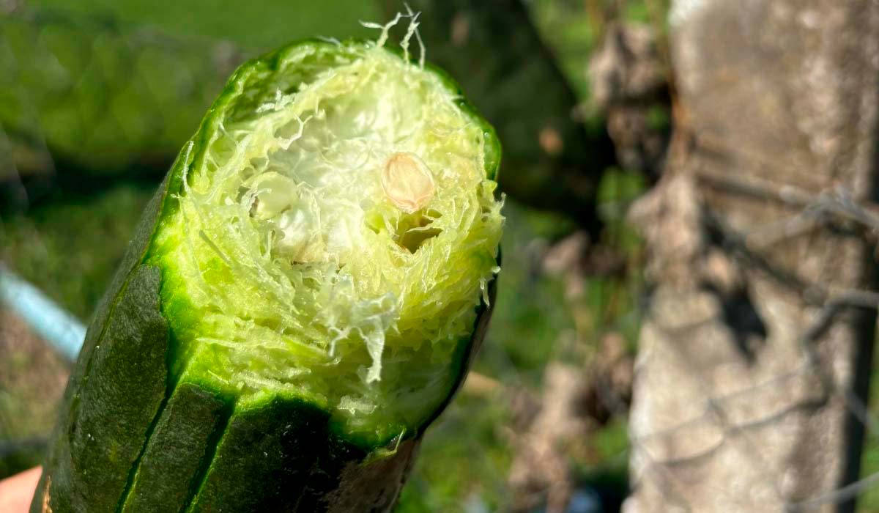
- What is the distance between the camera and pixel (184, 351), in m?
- 0.225 m
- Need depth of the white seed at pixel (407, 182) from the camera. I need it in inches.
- 9.0 in
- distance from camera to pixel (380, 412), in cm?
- 23.0 cm
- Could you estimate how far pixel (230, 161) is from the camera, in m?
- 0.228 m
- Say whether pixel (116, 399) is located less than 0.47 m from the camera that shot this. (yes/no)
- yes
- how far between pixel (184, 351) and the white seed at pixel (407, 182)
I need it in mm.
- 49 mm
